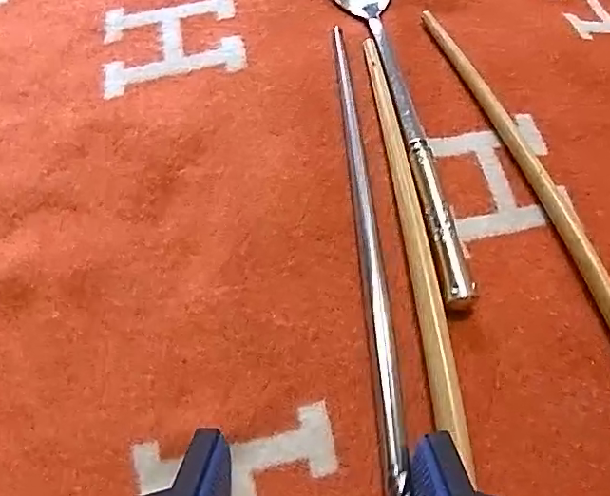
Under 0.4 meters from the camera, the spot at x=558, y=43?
yes
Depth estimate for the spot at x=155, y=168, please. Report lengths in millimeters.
approximately 159 millimeters
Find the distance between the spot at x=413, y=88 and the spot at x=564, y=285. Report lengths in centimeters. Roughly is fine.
approximately 8 centimeters
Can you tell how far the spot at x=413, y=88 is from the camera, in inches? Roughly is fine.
approximately 7 inches
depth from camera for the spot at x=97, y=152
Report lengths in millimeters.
approximately 161 millimeters
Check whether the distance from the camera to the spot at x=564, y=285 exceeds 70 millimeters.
yes
